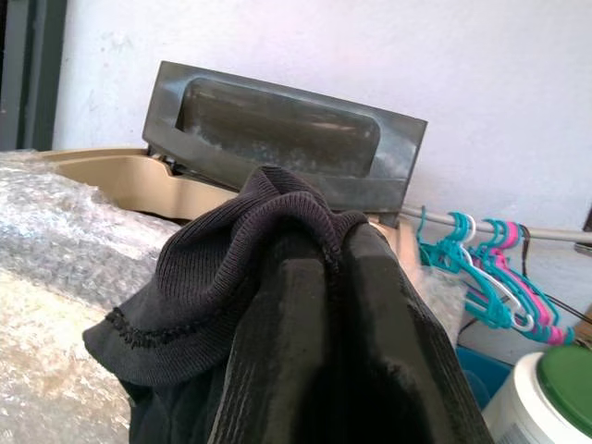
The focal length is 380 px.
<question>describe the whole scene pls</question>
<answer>A dark ribbed piece of fabric is bunched up at the gripper fingers in the foreground. Behind it is a beige plastic appliance or tub with a dark grey panel standing up, and clear plastic wrap lies on the left. On the right, teal, pink and white hangers hang from a rail against a pale wall, above a white container with a green lid.</answer>
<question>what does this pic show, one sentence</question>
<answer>Dark ribbed cloth bunched at a gripper, in front of a beige plastic unit with a raised dark panel and a rail of colorful hangers.</answer>
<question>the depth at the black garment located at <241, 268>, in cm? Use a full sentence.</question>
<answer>The camera is separated from the black garment located at <241, 268> by 8.2 cm.</answer>
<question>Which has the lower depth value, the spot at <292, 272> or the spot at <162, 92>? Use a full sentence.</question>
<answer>Between the spot at <292, 272> and the spot at <162, 92>, the one that comes first in depth is the spot at <292, 272>.</answer>
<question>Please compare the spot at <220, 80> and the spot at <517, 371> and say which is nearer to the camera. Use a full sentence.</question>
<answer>Of the spot at <220, 80> and the spot at <517, 371>, the camera is closer to the spot at <517, 371>.</answer>
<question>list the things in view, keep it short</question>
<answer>dark cloth, gripper fingers, plastic wrap, beige unit with dark panel, hangers, rail, white container with green lid</answer>
